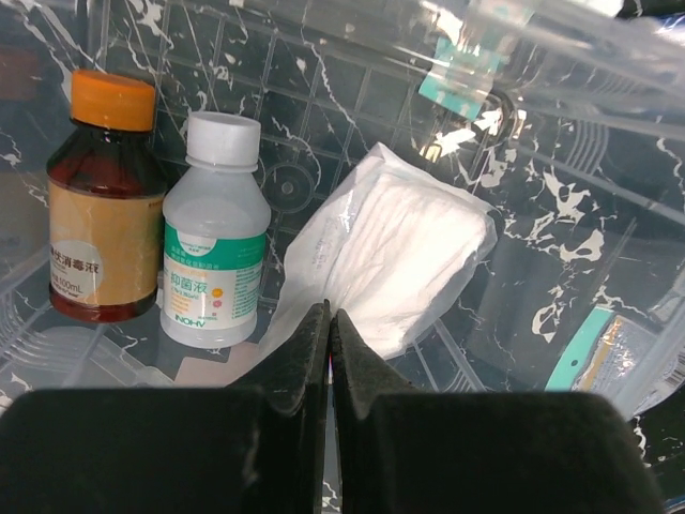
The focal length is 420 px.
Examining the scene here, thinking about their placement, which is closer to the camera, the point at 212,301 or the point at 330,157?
the point at 212,301

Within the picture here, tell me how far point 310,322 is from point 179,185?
0.093 meters

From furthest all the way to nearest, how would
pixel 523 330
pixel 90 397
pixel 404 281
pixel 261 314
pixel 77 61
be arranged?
1. pixel 523 330
2. pixel 261 314
3. pixel 77 61
4. pixel 404 281
5. pixel 90 397

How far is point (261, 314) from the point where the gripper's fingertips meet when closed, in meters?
0.101

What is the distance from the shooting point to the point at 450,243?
0.468 feet

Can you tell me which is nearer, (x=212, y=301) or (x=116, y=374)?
(x=212, y=301)

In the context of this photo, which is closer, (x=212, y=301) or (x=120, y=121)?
(x=120, y=121)

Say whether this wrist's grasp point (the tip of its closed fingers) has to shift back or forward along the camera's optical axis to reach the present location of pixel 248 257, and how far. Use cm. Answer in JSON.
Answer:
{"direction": "forward", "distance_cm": 3.1}

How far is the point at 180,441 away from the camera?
0.101 ft

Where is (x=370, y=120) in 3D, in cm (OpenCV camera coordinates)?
(1.7, -6.7, 20.1)

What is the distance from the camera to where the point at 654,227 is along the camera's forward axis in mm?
247

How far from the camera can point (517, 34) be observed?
0.620 feet

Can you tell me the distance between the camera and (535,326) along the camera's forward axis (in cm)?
26.9

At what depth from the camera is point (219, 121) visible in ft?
0.533

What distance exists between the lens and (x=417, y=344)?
26.3 cm

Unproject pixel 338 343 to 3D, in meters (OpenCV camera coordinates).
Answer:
(0.001, 0.021, 0.105)

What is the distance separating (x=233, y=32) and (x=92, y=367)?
19.9 cm

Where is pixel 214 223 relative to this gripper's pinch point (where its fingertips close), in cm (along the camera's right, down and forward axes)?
(-4.7, -3.4, 2.0)

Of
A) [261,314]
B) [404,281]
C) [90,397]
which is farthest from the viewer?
[261,314]

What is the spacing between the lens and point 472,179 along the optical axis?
22.0cm

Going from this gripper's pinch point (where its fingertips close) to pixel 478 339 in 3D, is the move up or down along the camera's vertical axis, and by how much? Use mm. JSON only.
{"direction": "down", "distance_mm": 32}

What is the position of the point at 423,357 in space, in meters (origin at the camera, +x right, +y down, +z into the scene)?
(0.057, 0.062, 0.269)

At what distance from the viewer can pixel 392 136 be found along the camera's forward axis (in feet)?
0.673

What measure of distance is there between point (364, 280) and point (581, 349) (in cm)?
21.5

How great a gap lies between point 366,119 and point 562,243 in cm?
13.8

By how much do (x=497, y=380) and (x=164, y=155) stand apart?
9.82 inches

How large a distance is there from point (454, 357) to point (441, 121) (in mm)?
149
